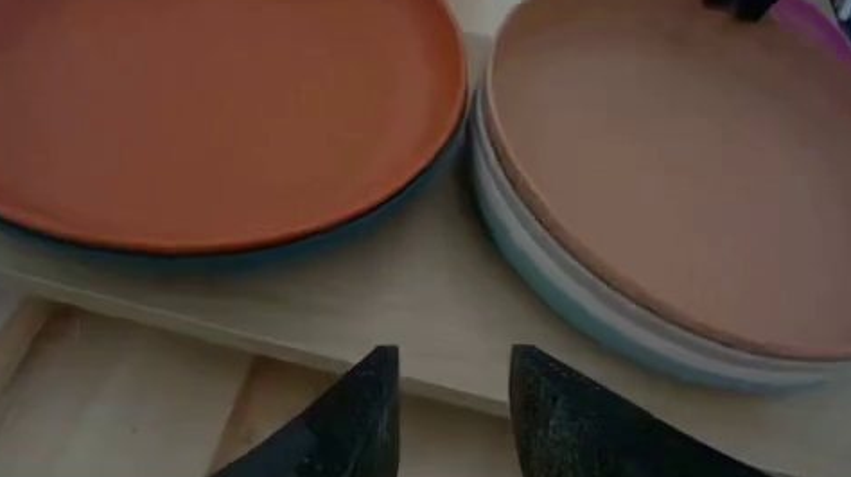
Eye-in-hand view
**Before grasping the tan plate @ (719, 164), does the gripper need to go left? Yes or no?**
no

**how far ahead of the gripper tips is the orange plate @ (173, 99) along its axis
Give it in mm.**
129 millimeters

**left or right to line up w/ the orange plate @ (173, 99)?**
left

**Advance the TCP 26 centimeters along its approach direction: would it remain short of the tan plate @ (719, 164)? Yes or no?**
no

